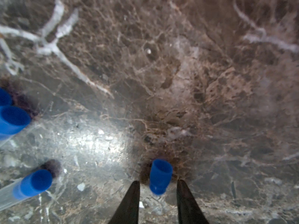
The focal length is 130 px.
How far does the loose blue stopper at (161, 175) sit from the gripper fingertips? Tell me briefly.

The distance from the fingertips to the loose blue stopper at (161, 175) is 1.7 cm.

